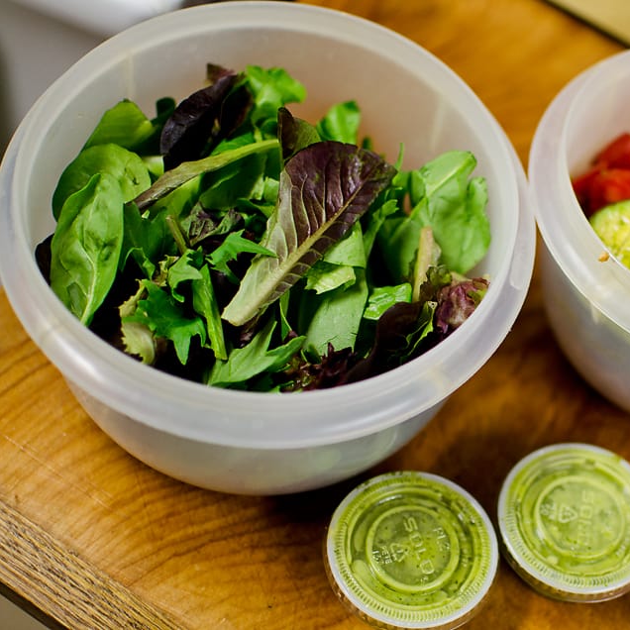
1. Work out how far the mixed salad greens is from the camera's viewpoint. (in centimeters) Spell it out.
fifty-two centimetres
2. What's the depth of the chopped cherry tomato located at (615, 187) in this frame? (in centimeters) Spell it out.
fifty-eight centimetres
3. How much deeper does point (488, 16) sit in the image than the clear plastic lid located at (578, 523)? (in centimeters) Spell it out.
fourteen centimetres
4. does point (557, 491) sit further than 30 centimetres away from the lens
yep
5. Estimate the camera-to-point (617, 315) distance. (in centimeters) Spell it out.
fifty-two centimetres
